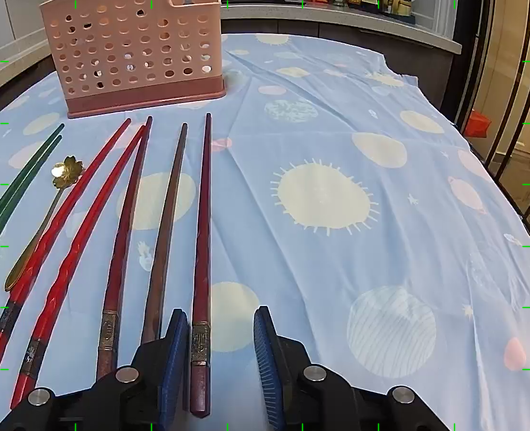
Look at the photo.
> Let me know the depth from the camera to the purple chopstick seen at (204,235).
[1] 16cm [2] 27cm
[1]
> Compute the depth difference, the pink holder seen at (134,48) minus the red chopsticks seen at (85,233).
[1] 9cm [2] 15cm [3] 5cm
[1]
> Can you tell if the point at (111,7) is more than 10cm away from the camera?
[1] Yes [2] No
[1]
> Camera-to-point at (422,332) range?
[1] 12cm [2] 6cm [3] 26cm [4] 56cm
[1]
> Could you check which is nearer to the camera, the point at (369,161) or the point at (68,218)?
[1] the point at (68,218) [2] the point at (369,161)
[1]
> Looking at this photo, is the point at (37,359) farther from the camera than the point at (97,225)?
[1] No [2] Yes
[1]
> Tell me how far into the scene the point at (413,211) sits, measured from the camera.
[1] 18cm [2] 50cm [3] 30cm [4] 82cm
[1]
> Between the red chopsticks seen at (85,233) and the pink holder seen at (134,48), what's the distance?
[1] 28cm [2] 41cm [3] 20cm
[3]
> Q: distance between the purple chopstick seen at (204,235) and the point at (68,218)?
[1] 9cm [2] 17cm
[1]
